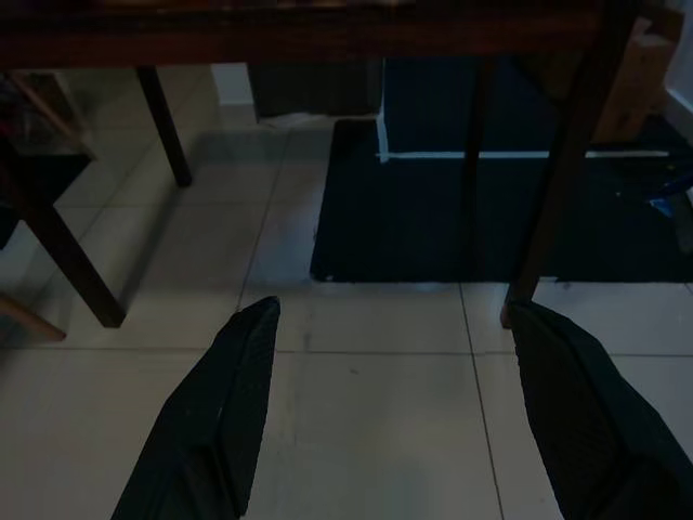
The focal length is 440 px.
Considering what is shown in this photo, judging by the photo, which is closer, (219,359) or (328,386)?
(219,359)

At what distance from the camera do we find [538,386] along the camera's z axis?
0.304ft

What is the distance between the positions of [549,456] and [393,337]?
0.868 metres

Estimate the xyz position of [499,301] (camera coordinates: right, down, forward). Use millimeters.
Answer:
(347, 107, 990)

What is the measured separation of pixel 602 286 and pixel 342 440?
2.236ft

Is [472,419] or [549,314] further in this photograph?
[472,419]

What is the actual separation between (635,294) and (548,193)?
461mm

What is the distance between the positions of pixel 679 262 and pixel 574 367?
121.1 centimetres

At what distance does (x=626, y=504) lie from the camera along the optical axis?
6.7cm

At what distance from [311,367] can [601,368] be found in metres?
0.863

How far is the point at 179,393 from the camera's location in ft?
0.245

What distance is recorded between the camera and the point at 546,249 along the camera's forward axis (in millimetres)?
785

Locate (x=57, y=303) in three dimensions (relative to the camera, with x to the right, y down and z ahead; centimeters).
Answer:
(-71.0, 12.2, 107.2)

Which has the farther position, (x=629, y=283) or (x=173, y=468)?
(x=629, y=283)

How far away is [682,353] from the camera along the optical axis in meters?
0.869

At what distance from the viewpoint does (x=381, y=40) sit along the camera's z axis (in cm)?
54.6

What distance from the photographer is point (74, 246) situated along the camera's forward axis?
0.873 meters

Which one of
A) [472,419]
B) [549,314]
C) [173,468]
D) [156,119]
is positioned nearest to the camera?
[173,468]

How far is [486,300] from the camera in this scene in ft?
3.264

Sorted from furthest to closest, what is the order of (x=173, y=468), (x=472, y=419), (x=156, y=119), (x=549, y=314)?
1. (x=156, y=119)
2. (x=472, y=419)
3. (x=549, y=314)
4. (x=173, y=468)

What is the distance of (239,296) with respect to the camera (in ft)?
3.455

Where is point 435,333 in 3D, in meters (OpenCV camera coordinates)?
(0.193, 0.170, 0.944)

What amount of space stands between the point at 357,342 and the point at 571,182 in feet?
1.685
